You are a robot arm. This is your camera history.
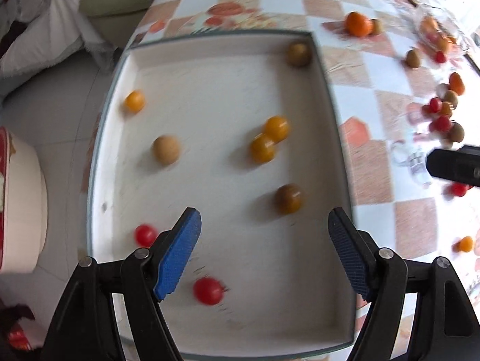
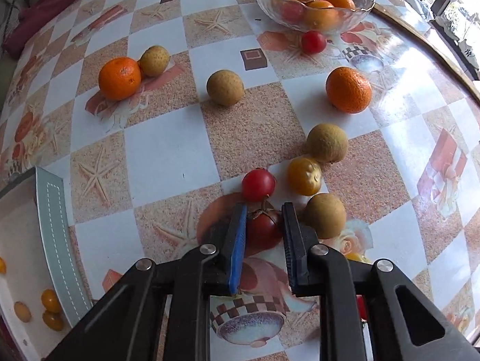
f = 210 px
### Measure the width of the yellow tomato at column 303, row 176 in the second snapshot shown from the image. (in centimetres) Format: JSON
{"estimate_cm": 2.1}

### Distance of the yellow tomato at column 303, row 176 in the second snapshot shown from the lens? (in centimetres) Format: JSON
{"estimate_cm": 12.1}

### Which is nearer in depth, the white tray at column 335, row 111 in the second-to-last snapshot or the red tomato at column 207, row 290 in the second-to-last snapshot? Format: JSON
{"estimate": "red tomato"}

